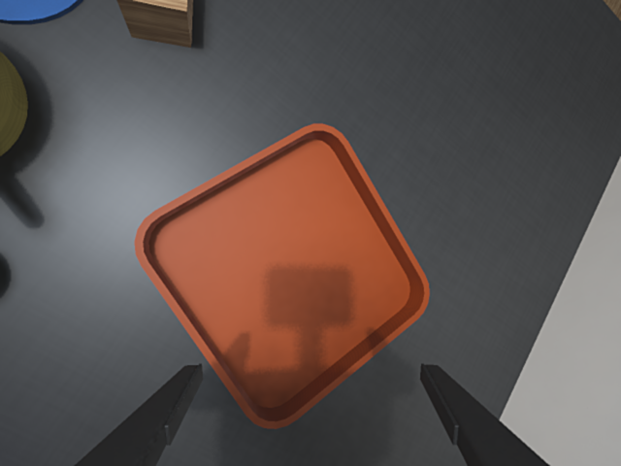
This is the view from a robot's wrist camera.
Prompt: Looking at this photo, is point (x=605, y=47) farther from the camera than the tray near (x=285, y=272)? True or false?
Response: true

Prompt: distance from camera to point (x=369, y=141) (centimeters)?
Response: In this image, the depth of point (x=369, y=141) is roughly 26.7 centimeters.

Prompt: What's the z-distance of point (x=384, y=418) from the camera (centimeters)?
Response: The z-distance from the camera to point (x=384, y=418) is 26.2 centimeters.

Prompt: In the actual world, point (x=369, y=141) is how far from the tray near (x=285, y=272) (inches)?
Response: The vector from point (x=369, y=141) to the tray near (x=285, y=272) has a length of 4.9 inches.

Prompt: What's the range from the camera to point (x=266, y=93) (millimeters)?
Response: Relative to the camera, point (x=266, y=93) sits at a depth of 244 millimeters.

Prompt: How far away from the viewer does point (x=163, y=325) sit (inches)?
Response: The depth of point (x=163, y=325) is 8.6 inches.

